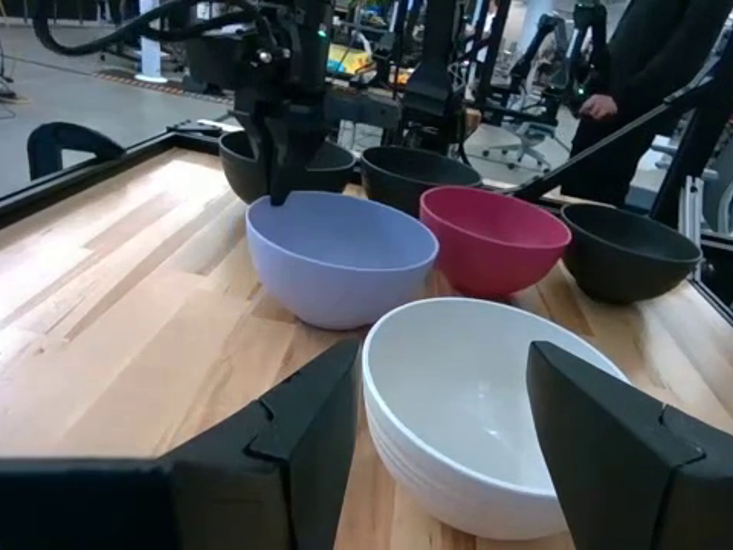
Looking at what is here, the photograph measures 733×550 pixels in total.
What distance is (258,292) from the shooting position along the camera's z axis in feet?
1.407

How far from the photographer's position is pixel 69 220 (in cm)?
49.1

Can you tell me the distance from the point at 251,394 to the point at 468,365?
0.462 ft

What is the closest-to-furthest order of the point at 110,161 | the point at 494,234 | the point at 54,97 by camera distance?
the point at 494,234
the point at 110,161
the point at 54,97

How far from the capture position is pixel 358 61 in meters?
2.024

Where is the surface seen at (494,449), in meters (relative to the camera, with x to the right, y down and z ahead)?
(0.079, 0.108, 0.297)

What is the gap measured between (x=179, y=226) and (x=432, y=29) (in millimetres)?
390

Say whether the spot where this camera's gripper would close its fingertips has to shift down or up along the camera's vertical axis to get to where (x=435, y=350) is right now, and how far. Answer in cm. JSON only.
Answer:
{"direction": "down", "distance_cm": 2.9}

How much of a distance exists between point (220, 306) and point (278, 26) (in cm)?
21.2

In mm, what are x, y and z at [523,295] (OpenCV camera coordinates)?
(163, 21, 501)

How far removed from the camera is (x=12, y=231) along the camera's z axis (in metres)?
0.456

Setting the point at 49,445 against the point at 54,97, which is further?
the point at 54,97

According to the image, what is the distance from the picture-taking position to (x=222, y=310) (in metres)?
0.397

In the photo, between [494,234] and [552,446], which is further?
[494,234]

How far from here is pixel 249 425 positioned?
0.227 ft

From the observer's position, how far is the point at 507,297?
1.612 feet

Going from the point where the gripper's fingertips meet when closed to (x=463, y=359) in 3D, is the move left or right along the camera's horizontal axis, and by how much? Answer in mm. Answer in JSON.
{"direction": "right", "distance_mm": 45}

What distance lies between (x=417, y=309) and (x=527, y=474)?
0.384 ft

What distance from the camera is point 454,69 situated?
637 mm

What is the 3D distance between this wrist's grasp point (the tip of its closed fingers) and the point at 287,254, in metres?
0.237

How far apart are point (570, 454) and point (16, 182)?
3132mm

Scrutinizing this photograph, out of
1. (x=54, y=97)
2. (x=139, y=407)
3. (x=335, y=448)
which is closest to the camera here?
(x=335, y=448)

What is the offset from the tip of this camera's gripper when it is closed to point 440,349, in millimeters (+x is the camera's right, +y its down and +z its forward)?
(29, 28, 213)

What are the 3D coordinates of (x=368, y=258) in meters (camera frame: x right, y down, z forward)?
(0.003, -0.014, 0.450)

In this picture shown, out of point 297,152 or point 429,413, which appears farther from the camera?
point 297,152

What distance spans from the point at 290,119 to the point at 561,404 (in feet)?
1.124

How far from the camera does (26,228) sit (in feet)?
1.517
